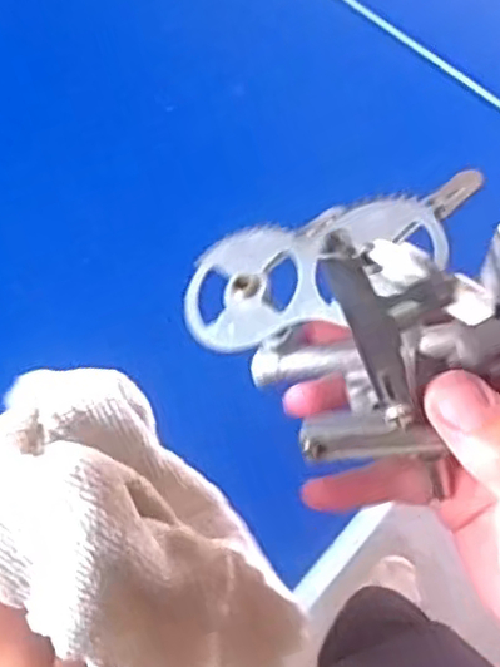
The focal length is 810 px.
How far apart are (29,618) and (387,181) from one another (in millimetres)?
797

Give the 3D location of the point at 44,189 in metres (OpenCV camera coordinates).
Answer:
(-0.267, -0.182, 1.047)

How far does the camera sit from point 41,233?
3.469 ft

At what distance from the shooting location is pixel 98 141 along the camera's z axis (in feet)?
3.388

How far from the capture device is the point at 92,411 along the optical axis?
25.4cm

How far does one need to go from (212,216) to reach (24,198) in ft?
0.795

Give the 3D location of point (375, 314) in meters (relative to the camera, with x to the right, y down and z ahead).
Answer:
(0.032, -0.004, 0.218)

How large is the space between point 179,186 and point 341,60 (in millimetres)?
242

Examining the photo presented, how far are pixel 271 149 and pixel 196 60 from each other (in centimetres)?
13.6

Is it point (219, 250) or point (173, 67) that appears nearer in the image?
point (219, 250)

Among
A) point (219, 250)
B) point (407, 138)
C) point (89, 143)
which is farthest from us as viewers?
point (89, 143)

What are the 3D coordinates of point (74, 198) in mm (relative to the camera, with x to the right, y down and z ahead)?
(-228, -171, 1051)

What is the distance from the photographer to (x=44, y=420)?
0.811 feet

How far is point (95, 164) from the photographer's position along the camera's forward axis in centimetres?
104.2

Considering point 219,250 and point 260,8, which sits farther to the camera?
point 260,8

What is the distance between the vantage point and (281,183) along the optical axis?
1009 mm

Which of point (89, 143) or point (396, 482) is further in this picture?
point (89, 143)

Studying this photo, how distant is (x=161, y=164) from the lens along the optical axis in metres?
1.037

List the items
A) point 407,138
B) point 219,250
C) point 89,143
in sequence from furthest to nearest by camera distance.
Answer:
point 89,143, point 407,138, point 219,250

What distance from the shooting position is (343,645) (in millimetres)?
850

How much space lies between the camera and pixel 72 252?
106.4 centimetres

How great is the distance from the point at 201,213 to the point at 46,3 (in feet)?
0.993

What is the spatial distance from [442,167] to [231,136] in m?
0.256
